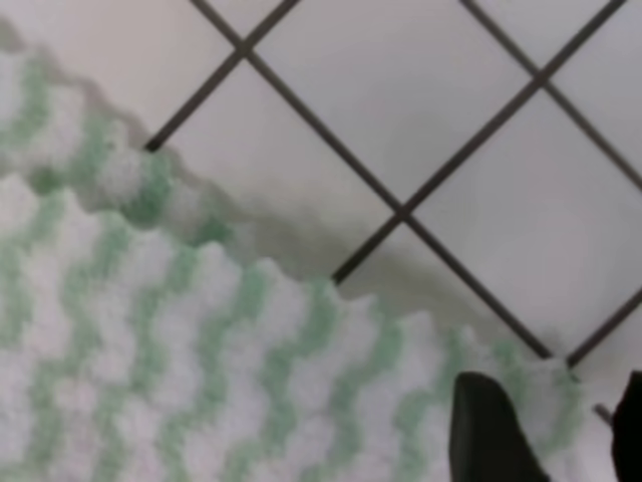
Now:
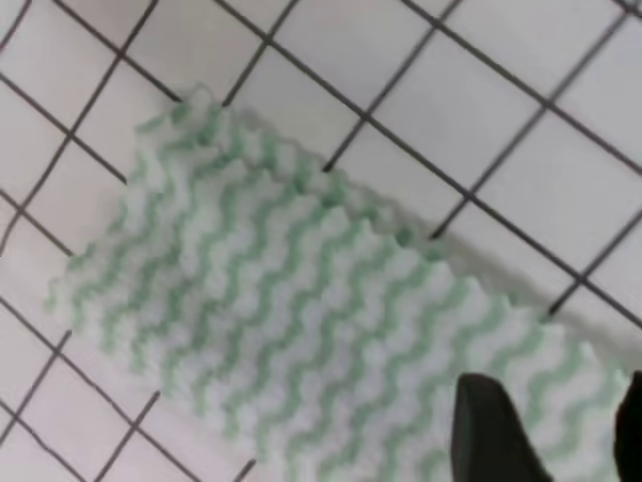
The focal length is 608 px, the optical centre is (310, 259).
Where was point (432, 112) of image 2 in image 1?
[333, 56]
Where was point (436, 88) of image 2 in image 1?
[345, 15]
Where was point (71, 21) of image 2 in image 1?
out of view
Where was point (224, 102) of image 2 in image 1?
out of view
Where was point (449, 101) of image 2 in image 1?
[364, 42]
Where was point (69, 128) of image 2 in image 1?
out of view
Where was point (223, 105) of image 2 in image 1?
out of view
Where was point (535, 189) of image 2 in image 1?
[476, 211]
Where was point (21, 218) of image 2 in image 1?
out of view
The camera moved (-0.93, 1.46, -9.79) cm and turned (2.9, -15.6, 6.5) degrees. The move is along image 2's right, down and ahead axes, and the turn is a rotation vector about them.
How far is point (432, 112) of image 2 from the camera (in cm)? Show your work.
Match in image 1: (333, 56)
Lens distortion: small
With the camera's turn undone = (333, 56) rotated by (-2.9, 15.6, -6.5) degrees = (480, 71)
Parallax in x = 480 - 432 = 48 px
Pixels from centre = 480 - 310 = 170 px
Depth = (focal length × move right - pixels from centre × move ahead) / parallax = (608 × (-0.93) - 170 × (-9.79)) / 48 = (-565.44 - (-1664.3)) / 48 = 1098.86 / 48 = 22.9 cm
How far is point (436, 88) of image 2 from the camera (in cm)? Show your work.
Match in image 1: (345, 15)
Lens distortion: small
With the camera's turn undone = (345, 15) rotated by (-2.9, 15.6, -6.5) degrees = (488, 27)
Parallax in y = 27 - 88 = -61 px
Pixels from centre = 27 - 259 = -232 px
Depth = (focal length × move down - pixels from centre × move ahead) / parallax = (608 × 1.46 - (-232) × (-9.79)) / (-61) = (887.68 - 2271.28) / (-61) = -1383.6 / (-61) = 22.7 cm
